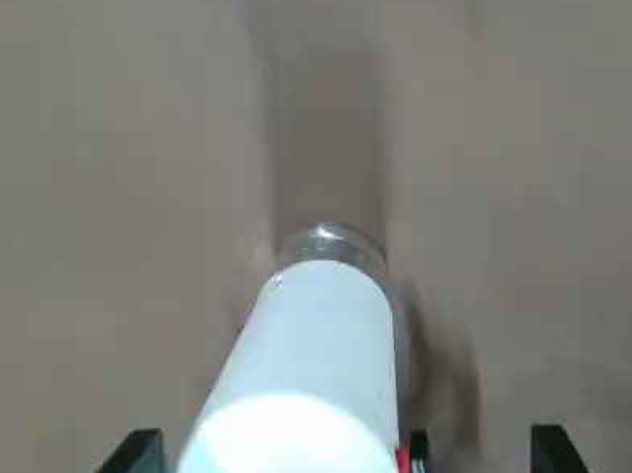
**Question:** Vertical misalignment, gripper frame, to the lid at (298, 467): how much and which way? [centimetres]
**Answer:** down by 1 cm

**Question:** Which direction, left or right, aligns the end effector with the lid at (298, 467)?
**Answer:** left

